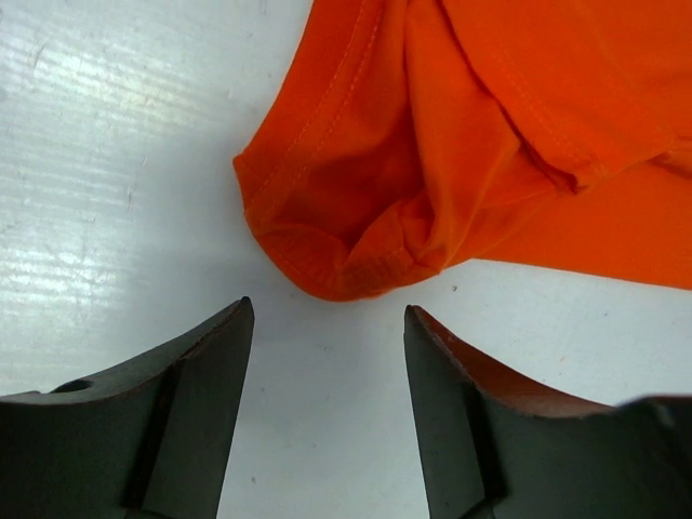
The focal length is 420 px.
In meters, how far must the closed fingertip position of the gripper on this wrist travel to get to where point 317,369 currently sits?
0.070

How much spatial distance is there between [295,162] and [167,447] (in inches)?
4.56

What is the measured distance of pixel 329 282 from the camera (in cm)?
17.3

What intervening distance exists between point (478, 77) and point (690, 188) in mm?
182

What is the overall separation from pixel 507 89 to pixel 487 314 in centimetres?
11.8

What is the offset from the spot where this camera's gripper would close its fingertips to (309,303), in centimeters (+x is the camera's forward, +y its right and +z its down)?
(5.0, -1.0, 0.2)

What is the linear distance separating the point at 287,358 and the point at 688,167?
0.858ft

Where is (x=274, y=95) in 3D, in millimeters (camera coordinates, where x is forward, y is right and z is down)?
(171, -29, -68)

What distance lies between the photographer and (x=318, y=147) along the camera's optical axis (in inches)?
6.79

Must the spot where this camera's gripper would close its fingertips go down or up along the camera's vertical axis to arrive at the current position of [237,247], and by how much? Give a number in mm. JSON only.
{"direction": "up", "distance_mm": 24}

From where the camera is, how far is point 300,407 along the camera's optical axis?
8.30 inches

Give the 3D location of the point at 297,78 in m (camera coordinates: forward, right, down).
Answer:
(0.167, -0.018, -0.073)

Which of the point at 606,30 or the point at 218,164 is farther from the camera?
the point at 606,30

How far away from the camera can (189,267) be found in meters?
0.177

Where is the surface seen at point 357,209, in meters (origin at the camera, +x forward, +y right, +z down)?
(0.187, 0.006, -0.023)

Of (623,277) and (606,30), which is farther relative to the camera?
(623,277)

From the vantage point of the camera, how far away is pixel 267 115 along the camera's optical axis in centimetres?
16.8

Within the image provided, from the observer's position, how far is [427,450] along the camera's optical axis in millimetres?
109

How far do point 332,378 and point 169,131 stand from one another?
0.135 metres

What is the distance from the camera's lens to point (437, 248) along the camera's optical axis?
0.498ft

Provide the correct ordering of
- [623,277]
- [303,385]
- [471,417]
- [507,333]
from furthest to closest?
[623,277]
[507,333]
[303,385]
[471,417]

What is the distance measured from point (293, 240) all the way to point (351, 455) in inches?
5.06

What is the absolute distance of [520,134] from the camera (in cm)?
20.1

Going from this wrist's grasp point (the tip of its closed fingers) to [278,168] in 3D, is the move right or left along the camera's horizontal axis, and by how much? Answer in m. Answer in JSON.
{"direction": "left", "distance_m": 0.020}

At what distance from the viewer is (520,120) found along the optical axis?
20.0cm

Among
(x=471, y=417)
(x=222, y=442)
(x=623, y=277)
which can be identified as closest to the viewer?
(x=471, y=417)
